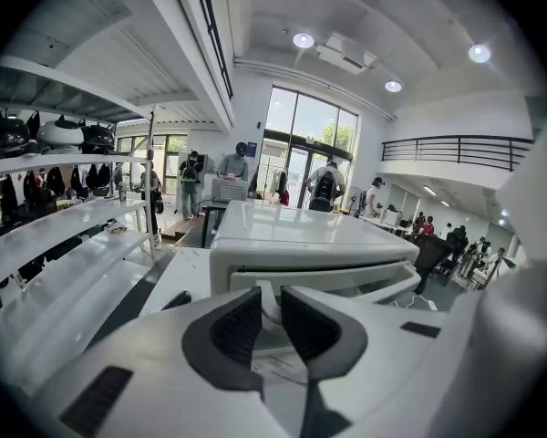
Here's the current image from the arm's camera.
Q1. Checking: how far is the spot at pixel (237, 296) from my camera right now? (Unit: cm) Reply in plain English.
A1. About 8.5 centimeters from the camera.

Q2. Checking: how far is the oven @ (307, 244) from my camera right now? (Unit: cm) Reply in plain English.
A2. About 17.6 centimeters from the camera.

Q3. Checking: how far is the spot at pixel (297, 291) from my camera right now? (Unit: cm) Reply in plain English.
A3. About 9.1 centimeters from the camera.

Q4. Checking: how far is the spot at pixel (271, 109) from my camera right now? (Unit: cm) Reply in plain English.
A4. About 397.1 centimeters from the camera.

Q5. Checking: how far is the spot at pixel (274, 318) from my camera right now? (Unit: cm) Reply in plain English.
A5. About 9.8 centimeters from the camera.

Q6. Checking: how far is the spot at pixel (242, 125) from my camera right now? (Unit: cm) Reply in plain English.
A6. About 388.4 centimeters from the camera.

